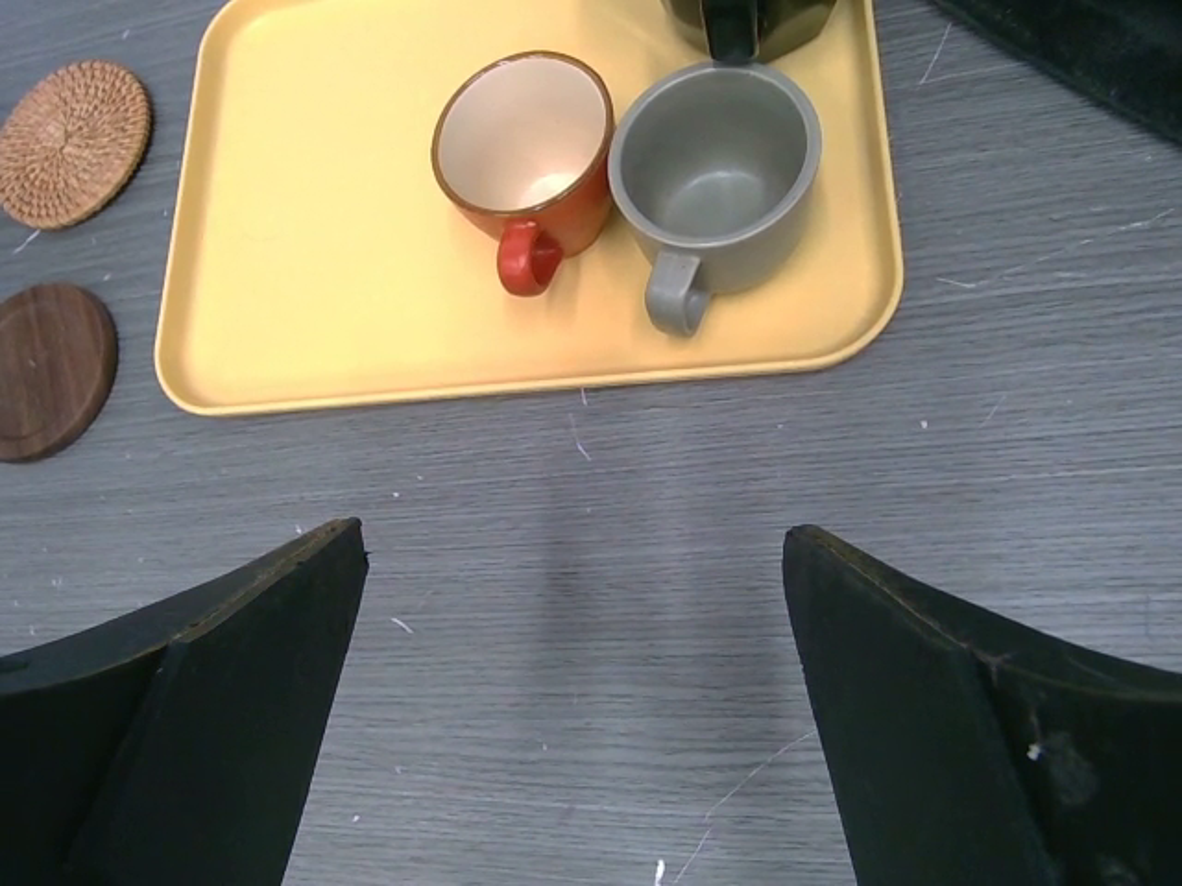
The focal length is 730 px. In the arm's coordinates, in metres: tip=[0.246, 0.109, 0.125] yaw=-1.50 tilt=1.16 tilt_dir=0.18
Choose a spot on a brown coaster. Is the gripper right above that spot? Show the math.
Brown coaster: at (60, 349)
Going straight down, the gripper lands at: (657, 587)
Offset right in the picture ≈ -0.281 m
Offset up in the picture ≈ 0.116 m
Picture right, in the arm's axes = (cos(yaw), sin(yaw)) = (cos(-1.50), sin(-1.50)) = (0.071, -0.997)
Picture up, in the arm's axes = (-sin(yaw), cos(yaw)) = (0.997, 0.071)
Move = offset right × picture right + offset up × picture up = -0.281 × (0.071, -0.997) + 0.116 × (0.997, 0.071) = (0.096, 0.288) m
New position = tip + move = (0.246, 0.109) + (0.096, 0.288) = (0.342, 0.397) m
Distance to move = √(0.096² + 0.288²) = 0.304 m
Lined up (within 0.02 m)? 0.304 ≥ 0.02, so no
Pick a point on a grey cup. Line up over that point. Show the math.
Grey cup: at (715, 152)
Going straight down, the gripper lands at: (657, 587)
Offset right in the picture ≈ 0.030 m
Offset up in the picture ≈ 0.154 m
Picture right, in the arm's axes = (cos(yaw), sin(yaw)) = (cos(-1.50), sin(-1.50)) = (0.071, -0.997)
Picture up, in the arm's axes = (-sin(yaw), cos(yaw)) = (0.997, 0.071)
Move = offset right × picture right + offset up × picture up = 0.030 × (0.071, -0.997) + 0.154 × (0.997, 0.071) = (0.156, -0.019) m
New position = tip + move = (0.246, 0.109) + (0.156, -0.019) = (0.402, 0.090) m
Distance to move = √(0.156² + (-0.019)²) = 0.157 m
Lined up before moving (within 0.02 m)? 0.157 ≥ 0.02, so no
